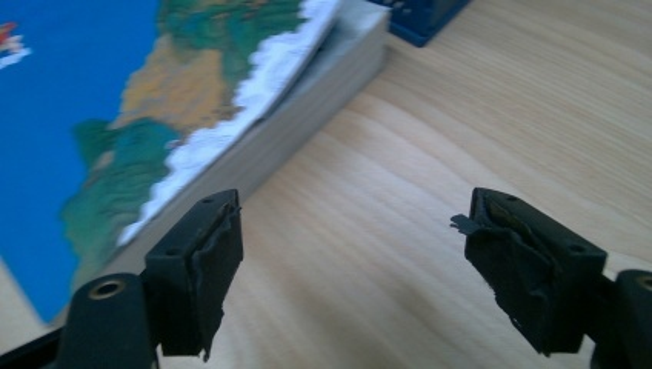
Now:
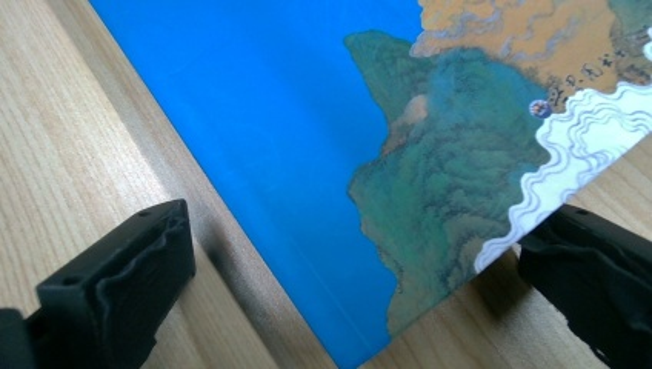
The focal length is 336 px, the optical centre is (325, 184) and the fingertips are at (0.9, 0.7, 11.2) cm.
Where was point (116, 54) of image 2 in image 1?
out of view
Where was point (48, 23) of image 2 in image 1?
out of view
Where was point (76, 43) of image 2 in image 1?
out of view
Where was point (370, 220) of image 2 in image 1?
[68, 228]
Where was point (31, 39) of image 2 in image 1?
out of view
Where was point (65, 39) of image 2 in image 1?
out of view
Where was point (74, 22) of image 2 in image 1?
out of view
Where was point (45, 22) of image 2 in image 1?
out of view
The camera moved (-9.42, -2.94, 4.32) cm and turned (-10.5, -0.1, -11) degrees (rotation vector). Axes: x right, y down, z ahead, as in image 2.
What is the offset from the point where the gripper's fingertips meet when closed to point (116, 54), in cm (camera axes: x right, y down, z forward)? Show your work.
Match in image 1: out of view, so can't triangulate
Depth ~ 12.0 cm
Right of the camera = (x - centre x) * depth / focal length = (116 - 325) * 12.0 / 336 = -7.5 cm
Down from the camera = (y - centre y) * depth / focal length = (54 - 184) * 12.0 / 336 = -4.6 cm
Offset = (right, down, depth) - fingertips = (-7.5, -4.6, 12.0) - (0.9, 0.7, 11.2) = (-8.4, -5.3, 0.8) cm
If I closed now, would that point be between the fingertips? no
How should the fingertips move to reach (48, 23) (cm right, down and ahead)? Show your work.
Match in image 1: out of view, so can't triangulate
Depth ~ 12.4 cm
Right of the camera = (x - centre x) * depth / focal length = (48 - 325) * 12.4 / 336 = -10.2 cm
Down from the camera = (y - centre y) * depth / focal length = (23 - 184) * 12.4 / 336 = -5.9 cm
Offset = (right, down, depth) - fingertips = (-10.2, -5.9, 12.4) - (0.9, 0.7, 11.2) = (-11.1, -6.6, 1.2) cm
If I closed now, would that point be between the fingertips? no
